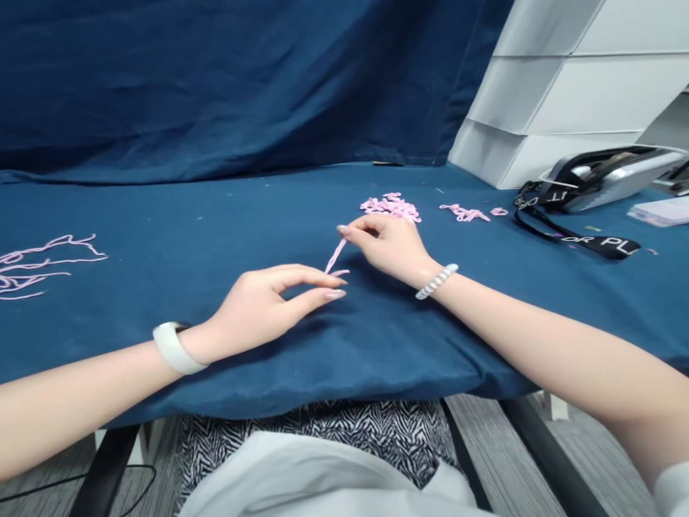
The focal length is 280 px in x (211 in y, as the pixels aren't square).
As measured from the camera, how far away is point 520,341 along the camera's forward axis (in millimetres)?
240

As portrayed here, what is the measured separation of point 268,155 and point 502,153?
47.9 centimetres

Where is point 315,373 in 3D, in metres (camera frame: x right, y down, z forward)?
(-0.025, 0.133, 0.230)

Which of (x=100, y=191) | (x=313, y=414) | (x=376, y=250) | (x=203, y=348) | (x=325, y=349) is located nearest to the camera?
(x=203, y=348)

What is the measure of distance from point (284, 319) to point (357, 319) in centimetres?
9.9

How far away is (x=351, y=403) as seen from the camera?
392 millimetres

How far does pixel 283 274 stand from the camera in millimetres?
219

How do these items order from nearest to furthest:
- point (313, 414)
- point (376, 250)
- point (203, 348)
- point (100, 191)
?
1. point (203, 348)
2. point (376, 250)
3. point (313, 414)
4. point (100, 191)

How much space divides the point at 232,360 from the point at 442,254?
1.083 feet

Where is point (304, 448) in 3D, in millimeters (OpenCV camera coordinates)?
(-46, 292, 295)

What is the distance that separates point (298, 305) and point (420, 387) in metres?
0.145

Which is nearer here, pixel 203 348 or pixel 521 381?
pixel 203 348

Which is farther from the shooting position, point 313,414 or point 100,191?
point 100,191

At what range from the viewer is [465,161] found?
72.5cm

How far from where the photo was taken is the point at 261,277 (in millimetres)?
212

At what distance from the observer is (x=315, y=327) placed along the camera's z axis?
0.273 m

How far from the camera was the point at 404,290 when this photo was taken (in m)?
0.326

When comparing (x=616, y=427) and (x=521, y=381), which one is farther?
(x=521, y=381)

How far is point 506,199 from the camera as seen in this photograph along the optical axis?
1.897ft

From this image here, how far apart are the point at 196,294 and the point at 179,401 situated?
0.474 ft

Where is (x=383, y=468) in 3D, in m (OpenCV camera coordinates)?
(0.043, 0.303, 0.283)

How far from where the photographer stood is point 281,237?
416 millimetres

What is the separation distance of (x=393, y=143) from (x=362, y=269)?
1.735ft
